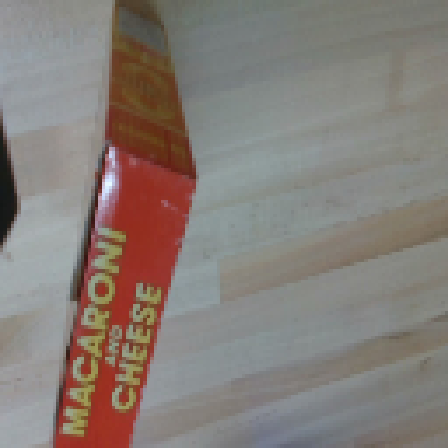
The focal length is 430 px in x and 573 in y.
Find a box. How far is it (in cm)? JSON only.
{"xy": [127, 299], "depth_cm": 16.9}
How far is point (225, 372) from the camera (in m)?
0.429
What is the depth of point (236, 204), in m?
0.363
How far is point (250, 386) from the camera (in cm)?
44.4
